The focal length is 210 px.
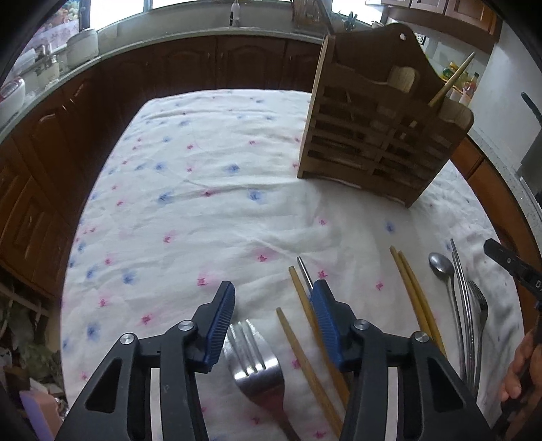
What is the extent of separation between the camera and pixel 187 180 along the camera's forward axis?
0.644 ft

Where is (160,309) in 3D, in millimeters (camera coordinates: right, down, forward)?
(-81, 54, 128)

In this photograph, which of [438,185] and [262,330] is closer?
[262,330]

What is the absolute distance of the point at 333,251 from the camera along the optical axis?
0.174 metres

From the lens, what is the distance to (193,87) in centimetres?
92.6

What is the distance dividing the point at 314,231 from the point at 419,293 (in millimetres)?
121

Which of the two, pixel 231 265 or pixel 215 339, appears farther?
pixel 231 265

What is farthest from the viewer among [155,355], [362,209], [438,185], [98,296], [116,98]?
[116,98]

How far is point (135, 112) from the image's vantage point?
0.968m

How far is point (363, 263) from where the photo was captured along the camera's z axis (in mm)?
169

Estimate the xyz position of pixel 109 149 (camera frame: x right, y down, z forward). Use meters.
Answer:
(-1.130, -0.576, 1.032)

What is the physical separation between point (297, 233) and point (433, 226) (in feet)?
0.620

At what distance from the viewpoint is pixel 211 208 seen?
181 millimetres

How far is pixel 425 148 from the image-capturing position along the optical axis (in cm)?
15.7

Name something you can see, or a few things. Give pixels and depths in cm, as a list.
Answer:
- steel fork (252,366): 11.2 cm
- spoon (440,265): 17.5 cm
- wooden utensil holder (376,136): 16.3 cm
- table (210,176): 20.2 cm

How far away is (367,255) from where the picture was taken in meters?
0.174

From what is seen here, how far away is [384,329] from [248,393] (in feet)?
0.359
